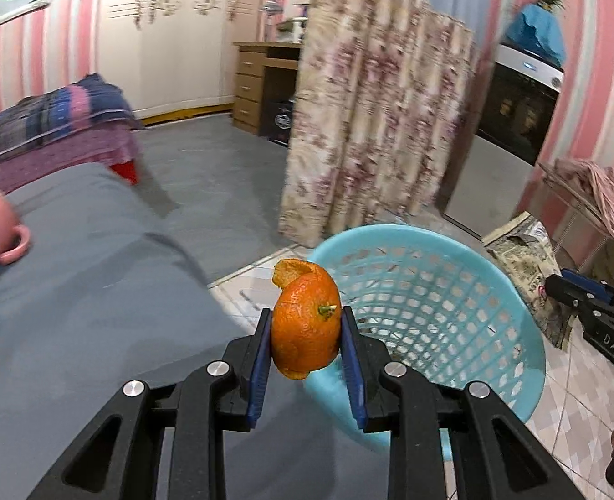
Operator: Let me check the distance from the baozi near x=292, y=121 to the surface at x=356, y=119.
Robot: I don't see the baozi anywhere in the frame.
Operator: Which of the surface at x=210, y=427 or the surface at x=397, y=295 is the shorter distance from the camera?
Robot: The surface at x=210, y=427.
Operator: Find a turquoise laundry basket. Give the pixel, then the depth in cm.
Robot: x=433, y=295, 33.6 centimeters
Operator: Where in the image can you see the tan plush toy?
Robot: This photo doesn't show any tan plush toy.
